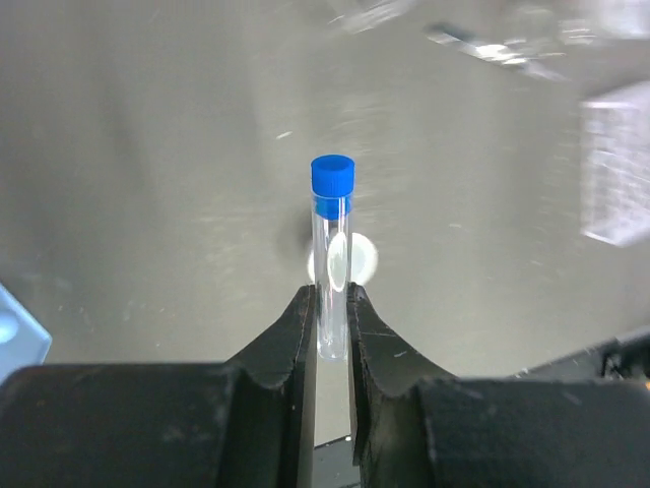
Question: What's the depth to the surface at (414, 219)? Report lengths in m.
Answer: 0.333

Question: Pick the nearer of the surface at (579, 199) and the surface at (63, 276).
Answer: surface at (63, 276)

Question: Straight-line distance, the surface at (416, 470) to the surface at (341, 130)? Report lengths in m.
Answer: 0.269

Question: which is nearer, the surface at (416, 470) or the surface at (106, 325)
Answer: surface at (416, 470)

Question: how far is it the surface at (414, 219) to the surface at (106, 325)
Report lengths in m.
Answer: 0.248

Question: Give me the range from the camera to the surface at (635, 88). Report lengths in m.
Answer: 0.370

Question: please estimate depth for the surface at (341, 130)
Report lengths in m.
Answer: 0.289

